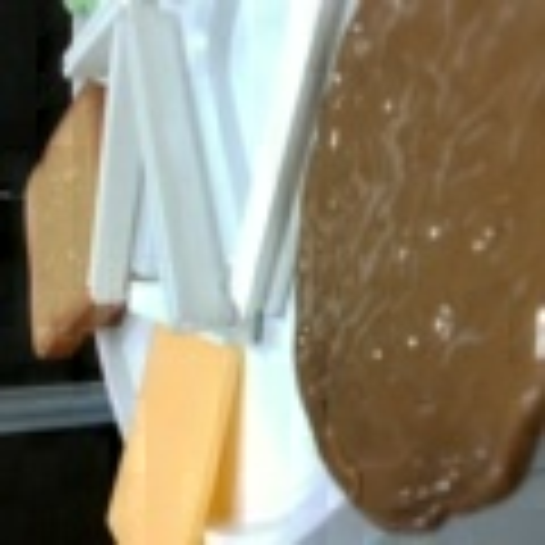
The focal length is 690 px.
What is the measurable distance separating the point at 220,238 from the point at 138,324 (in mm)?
109

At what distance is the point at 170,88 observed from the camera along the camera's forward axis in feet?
0.50

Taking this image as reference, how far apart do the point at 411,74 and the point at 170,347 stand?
0.12 metres

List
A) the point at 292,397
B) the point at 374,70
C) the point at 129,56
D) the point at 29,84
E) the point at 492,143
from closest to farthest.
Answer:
the point at 492,143, the point at 374,70, the point at 292,397, the point at 129,56, the point at 29,84

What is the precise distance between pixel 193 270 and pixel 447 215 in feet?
0.24

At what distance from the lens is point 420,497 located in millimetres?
70

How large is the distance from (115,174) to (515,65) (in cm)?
14.8

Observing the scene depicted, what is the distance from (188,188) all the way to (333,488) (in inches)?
2.86

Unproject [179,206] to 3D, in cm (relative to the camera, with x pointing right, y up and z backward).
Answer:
(-2.4, 1.8, -14.1)

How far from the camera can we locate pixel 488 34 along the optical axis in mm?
67

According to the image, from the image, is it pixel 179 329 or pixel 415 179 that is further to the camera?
pixel 179 329

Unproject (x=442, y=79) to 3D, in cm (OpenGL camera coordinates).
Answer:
(1.6, 2.3, -7.5)

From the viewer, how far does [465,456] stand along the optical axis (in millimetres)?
63

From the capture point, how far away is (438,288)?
7.1 cm

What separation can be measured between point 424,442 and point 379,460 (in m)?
0.01

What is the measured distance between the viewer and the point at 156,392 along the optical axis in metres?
0.19

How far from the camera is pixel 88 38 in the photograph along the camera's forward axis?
0.22 m

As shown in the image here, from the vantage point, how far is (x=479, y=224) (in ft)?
0.21

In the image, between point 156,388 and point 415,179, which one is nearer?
point 415,179

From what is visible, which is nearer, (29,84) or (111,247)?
(111,247)

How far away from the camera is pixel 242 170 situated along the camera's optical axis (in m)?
0.14

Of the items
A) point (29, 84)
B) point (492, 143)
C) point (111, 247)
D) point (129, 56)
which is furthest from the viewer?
point (29, 84)

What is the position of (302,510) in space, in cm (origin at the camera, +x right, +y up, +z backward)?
(0.1, -3.4, -10.9)
